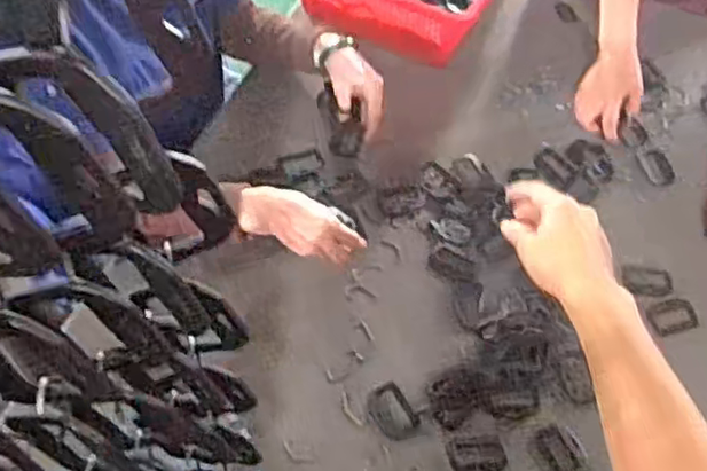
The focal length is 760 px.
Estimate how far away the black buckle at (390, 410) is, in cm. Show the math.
Edge pixels: (373, 389), (411, 436)
Physical span ~ 6.7 cm
Apparent span = sqrt((411 - 373)**2 + (436 - 389)**2) = 60 px
Depth = focal length * physical span / apparent span = 760 * 6.7 / 60 = 84.9 cm
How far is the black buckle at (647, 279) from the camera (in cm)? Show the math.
Edge pixels: (621, 279), (673, 282)
Physical span ~ 6.6 cm
Apparent span = sqrt((673 - 621)**2 + (282 - 279)**2) = 52 px
Depth = focal length * physical span / apparent span = 760 * 6.6 / 52 = 96.5 cm
